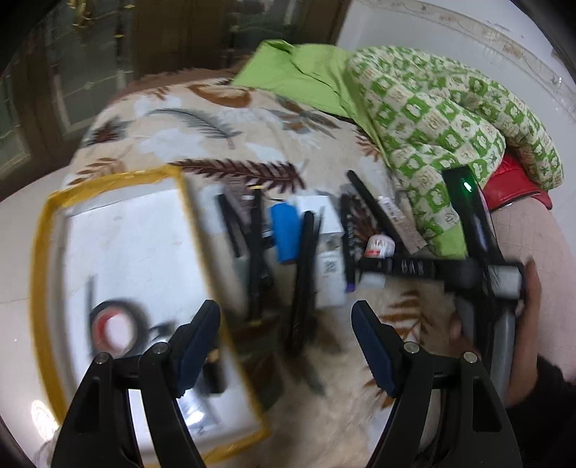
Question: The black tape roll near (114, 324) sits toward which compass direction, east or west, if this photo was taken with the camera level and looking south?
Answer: east

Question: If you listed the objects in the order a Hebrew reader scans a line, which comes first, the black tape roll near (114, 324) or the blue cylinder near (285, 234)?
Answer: the blue cylinder

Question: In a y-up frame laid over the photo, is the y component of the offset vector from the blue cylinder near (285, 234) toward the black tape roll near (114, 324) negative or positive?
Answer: negative

